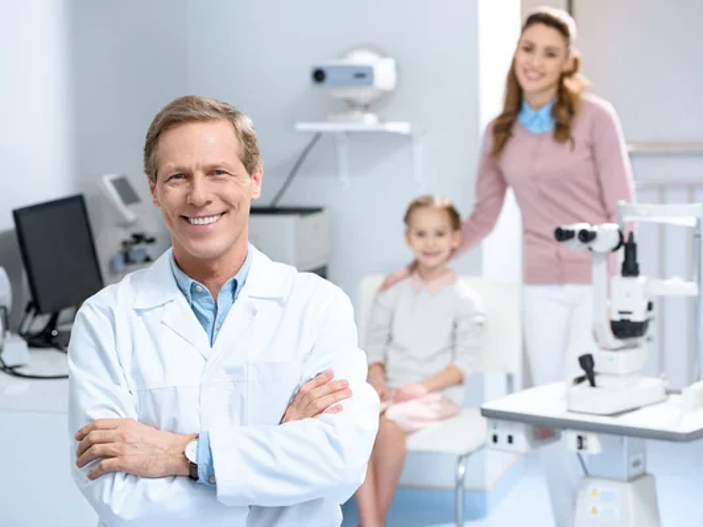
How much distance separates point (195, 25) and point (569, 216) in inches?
63.9

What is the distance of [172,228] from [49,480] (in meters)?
1.24

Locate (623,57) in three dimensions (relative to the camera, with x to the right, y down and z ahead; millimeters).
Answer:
(1078, -819, 4856)

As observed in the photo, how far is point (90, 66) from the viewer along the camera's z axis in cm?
373

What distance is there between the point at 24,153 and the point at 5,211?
19cm

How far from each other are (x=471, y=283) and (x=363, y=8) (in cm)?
105

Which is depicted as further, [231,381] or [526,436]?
[526,436]

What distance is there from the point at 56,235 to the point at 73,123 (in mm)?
498

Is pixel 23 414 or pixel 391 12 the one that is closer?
pixel 23 414

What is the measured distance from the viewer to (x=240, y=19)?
418 cm

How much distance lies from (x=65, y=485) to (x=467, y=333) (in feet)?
4.27

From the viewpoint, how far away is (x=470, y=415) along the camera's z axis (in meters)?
3.50

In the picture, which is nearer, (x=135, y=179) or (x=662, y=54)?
(x=135, y=179)

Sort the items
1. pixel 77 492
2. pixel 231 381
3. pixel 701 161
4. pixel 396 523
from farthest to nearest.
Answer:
pixel 701 161 → pixel 396 523 → pixel 77 492 → pixel 231 381

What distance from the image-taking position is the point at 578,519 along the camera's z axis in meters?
2.83

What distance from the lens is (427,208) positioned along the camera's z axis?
137 inches

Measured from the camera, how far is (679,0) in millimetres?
4780

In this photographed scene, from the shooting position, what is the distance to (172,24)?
415 centimetres

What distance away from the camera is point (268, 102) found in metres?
4.17

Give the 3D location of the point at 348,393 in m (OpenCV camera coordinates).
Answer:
(0.00, 0.18, 1.66)

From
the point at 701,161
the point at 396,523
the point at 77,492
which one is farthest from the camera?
the point at 701,161

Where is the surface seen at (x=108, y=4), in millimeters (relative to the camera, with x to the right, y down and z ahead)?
(-760, -812, 3816)

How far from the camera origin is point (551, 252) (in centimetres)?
329
